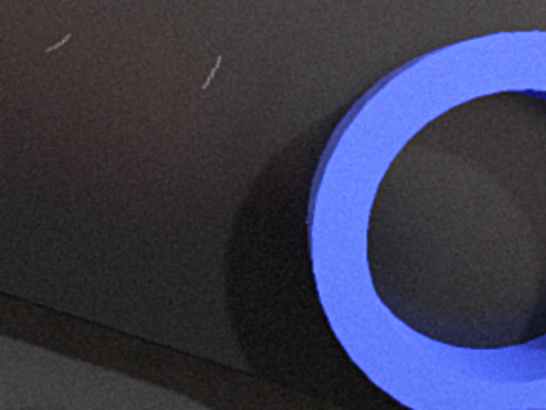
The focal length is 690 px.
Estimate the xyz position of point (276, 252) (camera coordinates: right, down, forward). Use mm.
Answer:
(1, 14, 202)

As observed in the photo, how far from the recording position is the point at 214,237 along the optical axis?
7.92 inches

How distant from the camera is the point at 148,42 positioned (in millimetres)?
192

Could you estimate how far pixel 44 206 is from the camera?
20.0 cm

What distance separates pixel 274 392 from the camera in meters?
0.26

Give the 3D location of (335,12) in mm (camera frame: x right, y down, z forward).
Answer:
(17, -53, 191)

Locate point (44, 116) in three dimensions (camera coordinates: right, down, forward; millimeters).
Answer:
(-66, -26, 196)

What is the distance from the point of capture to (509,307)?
20.4 centimetres

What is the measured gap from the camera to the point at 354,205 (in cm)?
17.5

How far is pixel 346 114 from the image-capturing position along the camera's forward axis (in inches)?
7.68

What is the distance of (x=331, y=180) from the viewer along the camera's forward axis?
174 mm

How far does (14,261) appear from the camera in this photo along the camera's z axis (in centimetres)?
20.2
